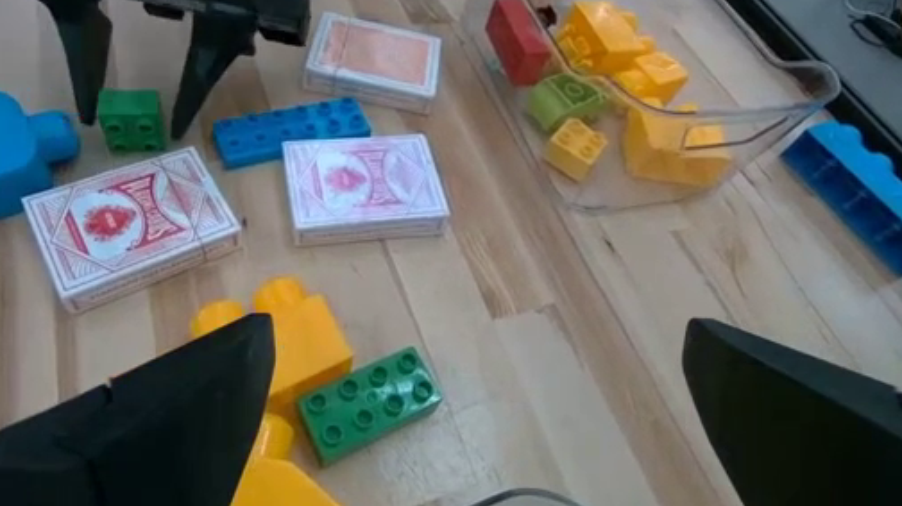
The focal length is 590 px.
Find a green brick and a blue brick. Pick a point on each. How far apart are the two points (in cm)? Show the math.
Green brick: at (385, 396), depth: about 28.1 cm
Blue brick: at (251, 136), depth: about 36.3 cm
Gap across the image: about 16.6 cm
Depth gap = 36.3 - 28.1 = 8.2 cm
Straight-line distance = sqrt(gap across the image^2 + depth gap^2) = sqrt(16.6^2 + 8.2^2) = 18.5 cm
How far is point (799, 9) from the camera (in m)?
2.522
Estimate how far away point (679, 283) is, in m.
0.383
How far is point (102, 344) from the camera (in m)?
0.286
